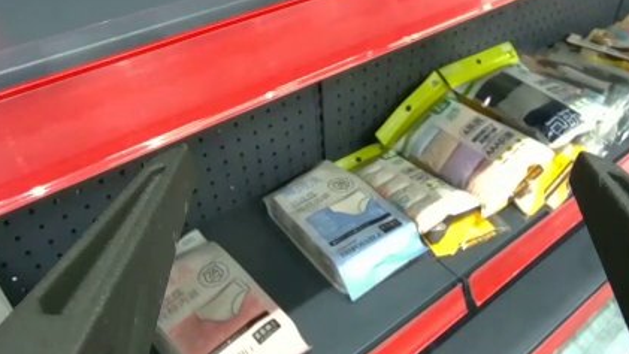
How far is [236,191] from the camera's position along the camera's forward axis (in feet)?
2.395

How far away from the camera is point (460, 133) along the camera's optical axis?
705 mm

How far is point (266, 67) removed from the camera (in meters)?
0.236

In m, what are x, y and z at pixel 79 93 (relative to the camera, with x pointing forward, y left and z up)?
(0.200, 0.091, 0.032)

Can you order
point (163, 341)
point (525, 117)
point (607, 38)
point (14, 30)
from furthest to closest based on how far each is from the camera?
point (607, 38) > point (525, 117) > point (163, 341) > point (14, 30)

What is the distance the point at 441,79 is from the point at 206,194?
0.406 m

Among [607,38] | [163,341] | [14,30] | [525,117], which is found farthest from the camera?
[607,38]

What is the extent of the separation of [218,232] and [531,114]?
1.539 feet

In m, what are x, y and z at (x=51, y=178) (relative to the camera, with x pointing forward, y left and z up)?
(0.204, 0.104, -0.001)

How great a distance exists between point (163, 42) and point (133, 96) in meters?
0.025

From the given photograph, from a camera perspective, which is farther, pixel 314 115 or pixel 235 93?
pixel 314 115

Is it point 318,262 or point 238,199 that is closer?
point 318,262

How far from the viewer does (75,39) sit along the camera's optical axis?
0.194 metres

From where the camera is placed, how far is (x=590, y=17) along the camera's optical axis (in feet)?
3.340

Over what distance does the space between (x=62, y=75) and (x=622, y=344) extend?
1.226 metres

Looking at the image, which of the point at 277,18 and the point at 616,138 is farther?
the point at 616,138

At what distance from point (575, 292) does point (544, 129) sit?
517mm

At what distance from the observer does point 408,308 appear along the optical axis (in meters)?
0.571

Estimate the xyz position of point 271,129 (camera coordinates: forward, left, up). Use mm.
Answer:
(711, 60, 66)

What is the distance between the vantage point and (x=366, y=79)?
0.755 m

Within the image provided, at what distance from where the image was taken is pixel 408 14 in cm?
27.0

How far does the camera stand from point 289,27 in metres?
0.235

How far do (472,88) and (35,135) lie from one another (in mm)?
675
